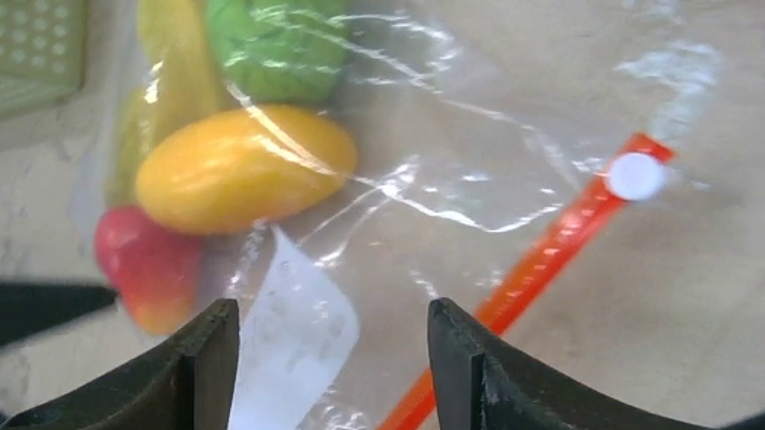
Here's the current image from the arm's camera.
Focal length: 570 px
Prompt: A graduated filter darkens the photo progressively toward its bottom edge. Which of the white label at (300, 333) or the yellow fruit at (238, 168) gets darkened more?
Response: The white label.

Prompt: If I flick the yellow fruit at (238, 168) sideways toward whichever left-or-right border of the image is closest, does it go left or right?
Response: Left.

Prompt: If the yellow fruit at (238, 168) were nudged toward the picture's centre line, which way would it travel, right or left?
Response: Right.

